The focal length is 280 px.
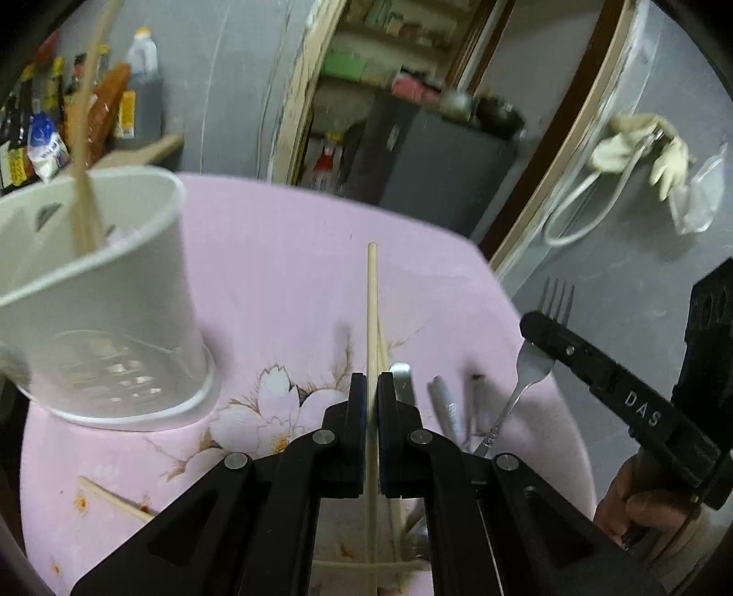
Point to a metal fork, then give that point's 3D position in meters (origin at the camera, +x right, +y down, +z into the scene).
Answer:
(536, 362), at (0.103, 0.033, 0.149)

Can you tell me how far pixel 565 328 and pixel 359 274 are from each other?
0.593 ft

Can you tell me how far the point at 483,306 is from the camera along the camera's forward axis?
29.7 cm

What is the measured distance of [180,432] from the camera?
0.126m

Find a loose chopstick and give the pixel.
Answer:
[115,498]

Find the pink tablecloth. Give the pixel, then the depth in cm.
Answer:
(275, 257), 23.8 cm

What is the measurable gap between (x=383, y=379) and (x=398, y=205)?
0.999 metres

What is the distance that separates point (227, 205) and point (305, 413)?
0.763 ft

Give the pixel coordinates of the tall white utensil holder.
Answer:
(115,294)

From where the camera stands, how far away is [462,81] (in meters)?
1.214

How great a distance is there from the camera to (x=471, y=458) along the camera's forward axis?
0.227 feet

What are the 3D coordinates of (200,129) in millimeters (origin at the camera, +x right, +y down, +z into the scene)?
(-336, -361, 404)

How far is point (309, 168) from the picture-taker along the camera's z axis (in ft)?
4.653

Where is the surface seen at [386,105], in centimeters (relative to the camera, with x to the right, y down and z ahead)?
(7.7, -84.7, 94.1)

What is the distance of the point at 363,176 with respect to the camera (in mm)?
1169

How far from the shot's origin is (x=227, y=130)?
424mm

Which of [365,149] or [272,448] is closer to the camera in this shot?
[272,448]

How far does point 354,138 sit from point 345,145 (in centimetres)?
9.0

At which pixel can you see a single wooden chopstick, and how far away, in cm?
(372, 294), 14.7 cm

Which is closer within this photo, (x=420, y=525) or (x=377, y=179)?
(x=420, y=525)

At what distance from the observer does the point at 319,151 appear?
1.368 metres
